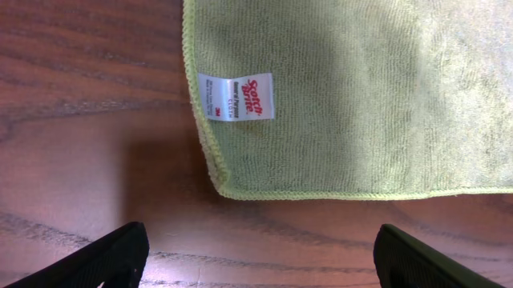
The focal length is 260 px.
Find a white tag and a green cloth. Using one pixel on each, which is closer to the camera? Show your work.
White tag: pixel (236, 98), depth ≈ 12.7 cm
Green cloth: pixel (389, 130), depth ≈ 15.1 cm
Compare the depths: 12.7 < 15.1
Closer: white tag
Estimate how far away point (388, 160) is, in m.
0.151
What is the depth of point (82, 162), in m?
0.112
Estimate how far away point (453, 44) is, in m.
0.162
